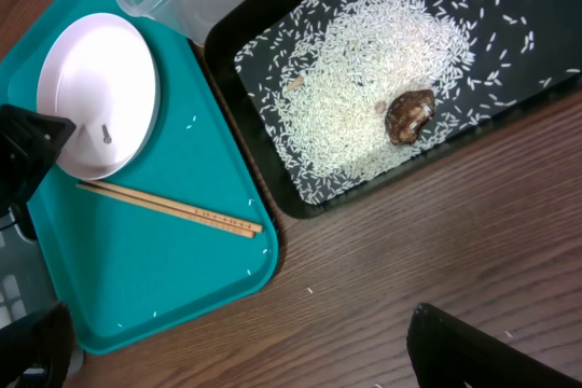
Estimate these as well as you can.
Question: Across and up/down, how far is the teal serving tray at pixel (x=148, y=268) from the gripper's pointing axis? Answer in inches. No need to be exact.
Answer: Left: 4 in, down: 7 in

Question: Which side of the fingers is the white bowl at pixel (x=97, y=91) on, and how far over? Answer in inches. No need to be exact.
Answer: Left: 7 in

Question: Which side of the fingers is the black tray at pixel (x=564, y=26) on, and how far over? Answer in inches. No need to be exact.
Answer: Right: 8 in

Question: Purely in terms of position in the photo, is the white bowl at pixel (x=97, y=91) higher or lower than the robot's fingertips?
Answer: Higher

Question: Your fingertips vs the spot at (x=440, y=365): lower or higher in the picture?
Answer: Higher

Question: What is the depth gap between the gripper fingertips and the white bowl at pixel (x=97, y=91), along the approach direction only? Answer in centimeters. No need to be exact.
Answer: About 35 cm

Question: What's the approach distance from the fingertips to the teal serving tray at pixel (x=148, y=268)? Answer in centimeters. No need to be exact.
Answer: About 25 cm

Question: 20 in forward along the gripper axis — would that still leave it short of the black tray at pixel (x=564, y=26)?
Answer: Nope

